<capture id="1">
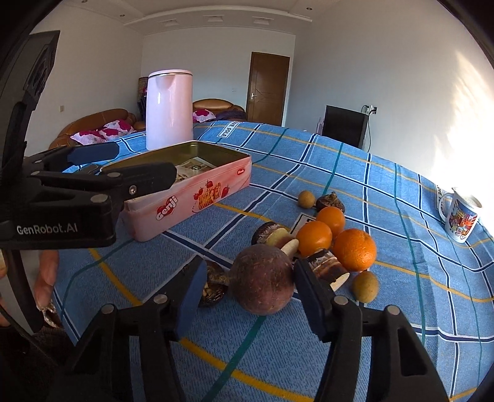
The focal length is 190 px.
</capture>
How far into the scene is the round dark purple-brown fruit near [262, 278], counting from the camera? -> That's 10.4 centimetres.
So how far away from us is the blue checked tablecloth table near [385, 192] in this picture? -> Looks like 33.7 centimetres.
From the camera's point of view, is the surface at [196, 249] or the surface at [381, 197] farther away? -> The surface at [381, 197], I'd say.
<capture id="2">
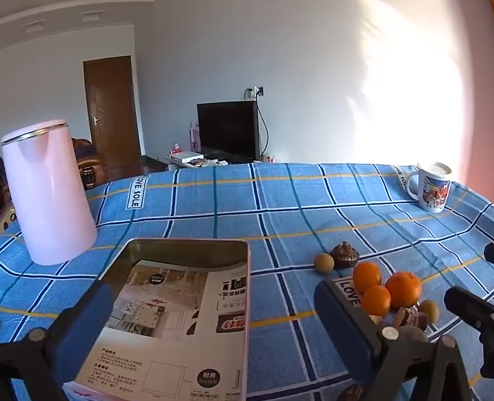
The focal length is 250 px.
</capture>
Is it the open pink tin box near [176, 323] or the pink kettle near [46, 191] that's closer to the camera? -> The open pink tin box is closer.
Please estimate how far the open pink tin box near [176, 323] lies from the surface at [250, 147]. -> Approximately 162.3 centimetres.
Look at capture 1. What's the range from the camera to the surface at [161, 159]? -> I'd say 30.8 centimetres.
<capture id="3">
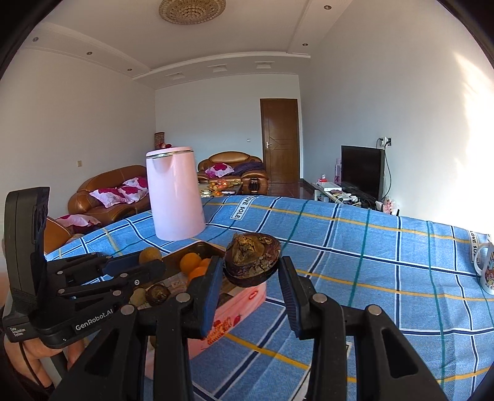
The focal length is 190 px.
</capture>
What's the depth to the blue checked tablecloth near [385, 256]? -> Estimated at 28.5 centimetres.
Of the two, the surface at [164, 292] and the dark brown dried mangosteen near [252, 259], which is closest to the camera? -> The dark brown dried mangosteen near [252, 259] is nearer the lens.
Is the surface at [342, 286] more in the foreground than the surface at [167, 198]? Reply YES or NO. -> YES
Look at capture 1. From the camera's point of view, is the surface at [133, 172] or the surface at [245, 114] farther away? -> That's the surface at [245, 114].
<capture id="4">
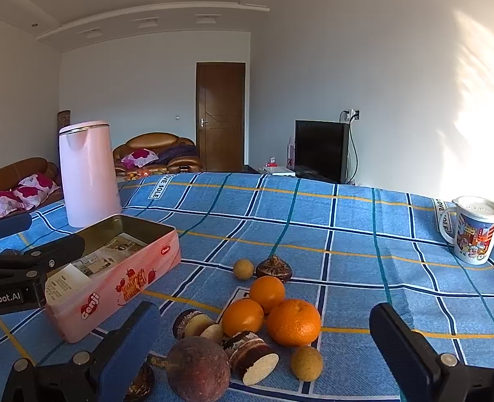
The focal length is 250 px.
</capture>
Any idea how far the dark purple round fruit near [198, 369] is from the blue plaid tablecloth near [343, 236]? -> Looks like 33.0 centimetres.
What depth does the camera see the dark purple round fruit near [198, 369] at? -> Somewhere near 13.0 centimetres.
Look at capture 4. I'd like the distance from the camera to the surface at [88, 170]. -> 44.4 centimetres, roughly.
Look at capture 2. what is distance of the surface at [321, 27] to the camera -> 115.5 centimetres from the camera.
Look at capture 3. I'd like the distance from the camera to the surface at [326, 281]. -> 26.8 centimetres, roughly.
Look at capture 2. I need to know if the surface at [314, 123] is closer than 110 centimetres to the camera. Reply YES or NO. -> NO
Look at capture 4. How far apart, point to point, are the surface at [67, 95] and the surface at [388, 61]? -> Estimated: 472.5 centimetres.
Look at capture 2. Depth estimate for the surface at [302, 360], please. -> About 17.4 centimetres from the camera.
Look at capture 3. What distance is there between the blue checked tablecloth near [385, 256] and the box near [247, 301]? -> Around 27.3 centimetres.
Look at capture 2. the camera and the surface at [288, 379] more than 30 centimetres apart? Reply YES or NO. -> NO
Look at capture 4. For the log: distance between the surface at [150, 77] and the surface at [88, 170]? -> It comes to 415.8 centimetres.
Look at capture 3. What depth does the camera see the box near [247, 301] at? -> The depth is 21.2 centimetres.
